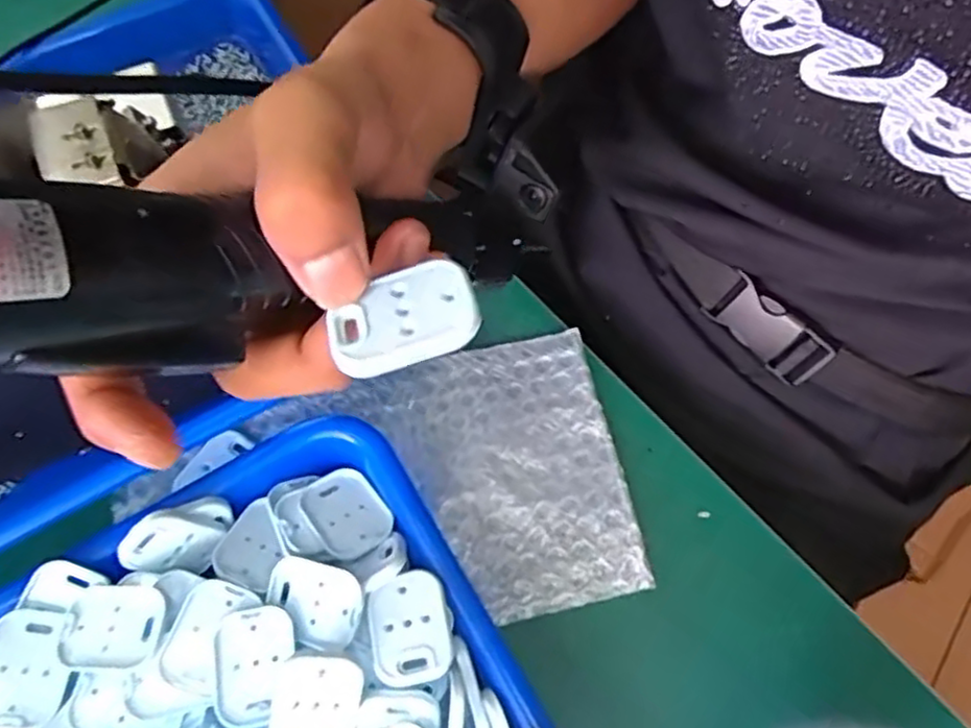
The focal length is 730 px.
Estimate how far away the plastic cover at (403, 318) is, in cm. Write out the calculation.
Edges: (328, 344), (476, 297)
True span ≈ 4.1 cm
Span in the image = sqrt((476 - 328)^2 + (344 - 297)^2) = 155 px
Depth = focal length * true span / span in the image = 730 * 4.1 / 155 = 19.3 cm
